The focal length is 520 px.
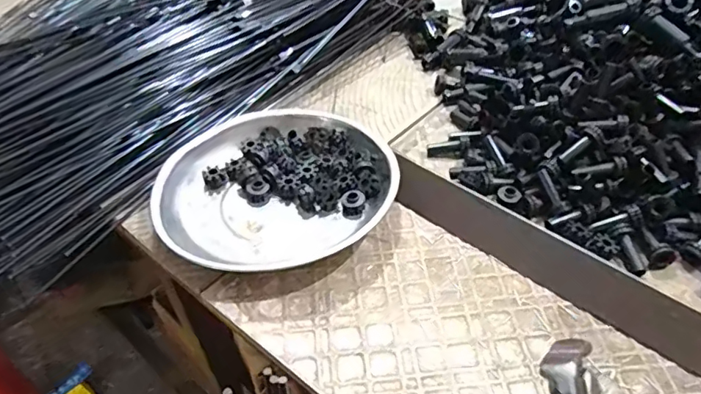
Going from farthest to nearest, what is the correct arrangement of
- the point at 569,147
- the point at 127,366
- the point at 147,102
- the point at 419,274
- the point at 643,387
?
the point at 127,366, the point at 147,102, the point at 569,147, the point at 419,274, the point at 643,387

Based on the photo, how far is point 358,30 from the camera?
0.585m

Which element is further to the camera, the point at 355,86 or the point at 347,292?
the point at 355,86

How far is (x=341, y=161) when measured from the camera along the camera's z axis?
44.1cm

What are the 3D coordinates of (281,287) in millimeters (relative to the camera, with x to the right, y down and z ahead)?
(-49, 64, 373)

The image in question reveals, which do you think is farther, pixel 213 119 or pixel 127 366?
pixel 127 366

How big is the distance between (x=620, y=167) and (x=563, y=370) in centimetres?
28.4

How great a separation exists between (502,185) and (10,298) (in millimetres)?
1344

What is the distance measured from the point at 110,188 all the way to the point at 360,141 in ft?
0.698

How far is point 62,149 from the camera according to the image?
1.449 ft

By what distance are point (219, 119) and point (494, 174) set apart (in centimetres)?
25.2

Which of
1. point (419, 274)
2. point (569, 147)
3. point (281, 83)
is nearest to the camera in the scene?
point (419, 274)

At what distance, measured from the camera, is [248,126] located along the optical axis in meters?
0.482

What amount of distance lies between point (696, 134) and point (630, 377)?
0.753 ft

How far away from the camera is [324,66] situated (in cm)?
56.3

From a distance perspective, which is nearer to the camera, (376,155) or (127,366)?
(376,155)

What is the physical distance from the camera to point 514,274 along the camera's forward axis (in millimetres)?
376

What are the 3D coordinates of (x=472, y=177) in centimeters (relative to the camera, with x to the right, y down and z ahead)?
(10.1, -1.6, 42.9)

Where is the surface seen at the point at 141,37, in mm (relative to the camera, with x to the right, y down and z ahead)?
(-200, -153, 508)

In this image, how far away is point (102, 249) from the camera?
117.1cm

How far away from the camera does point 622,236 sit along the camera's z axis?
38.3 cm

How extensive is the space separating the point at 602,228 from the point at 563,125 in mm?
99

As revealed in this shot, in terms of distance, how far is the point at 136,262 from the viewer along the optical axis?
3.909ft
